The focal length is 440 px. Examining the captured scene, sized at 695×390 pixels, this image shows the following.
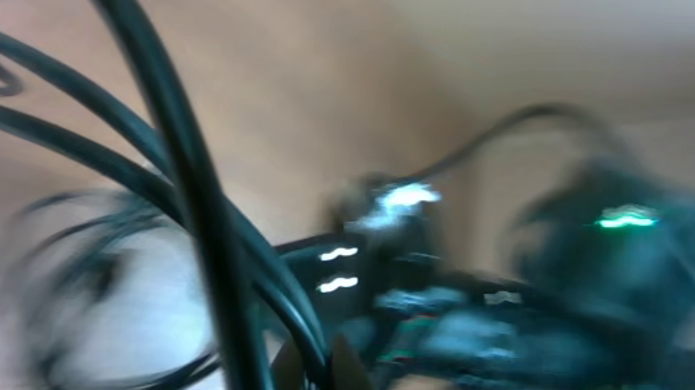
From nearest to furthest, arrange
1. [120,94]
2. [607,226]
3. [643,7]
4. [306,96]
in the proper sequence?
1. [607,226]
2. [120,94]
3. [306,96]
4. [643,7]

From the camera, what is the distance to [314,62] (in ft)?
1.66

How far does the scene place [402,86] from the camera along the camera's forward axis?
70.3 centimetres

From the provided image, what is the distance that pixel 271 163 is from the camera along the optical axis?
1.440 feet

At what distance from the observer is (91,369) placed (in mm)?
280

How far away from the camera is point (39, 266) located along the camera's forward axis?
0.26 metres

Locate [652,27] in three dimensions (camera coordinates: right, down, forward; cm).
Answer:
(42.8, -23.6, 63.1)

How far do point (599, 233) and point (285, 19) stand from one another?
38.7 cm

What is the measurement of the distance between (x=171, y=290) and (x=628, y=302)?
0.30 metres

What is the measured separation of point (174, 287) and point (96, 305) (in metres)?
0.06

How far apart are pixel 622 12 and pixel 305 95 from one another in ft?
1.51

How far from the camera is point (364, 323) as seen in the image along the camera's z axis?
0.21 metres

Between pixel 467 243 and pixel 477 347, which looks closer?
pixel 477 347

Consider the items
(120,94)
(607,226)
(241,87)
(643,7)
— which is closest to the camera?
(607,226)

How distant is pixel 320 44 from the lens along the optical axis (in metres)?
0.52

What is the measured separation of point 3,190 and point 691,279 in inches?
13.76

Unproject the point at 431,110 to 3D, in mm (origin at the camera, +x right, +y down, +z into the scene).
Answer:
(150, -153, 796)

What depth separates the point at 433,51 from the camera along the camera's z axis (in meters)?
0.75

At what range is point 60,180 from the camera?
0.884ft

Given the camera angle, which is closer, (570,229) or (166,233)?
(570,229)

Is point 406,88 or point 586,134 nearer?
point 406,88

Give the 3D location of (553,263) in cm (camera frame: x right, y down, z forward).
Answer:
(9.3, 3.1, 20.0)

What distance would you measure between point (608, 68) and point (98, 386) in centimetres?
82.3
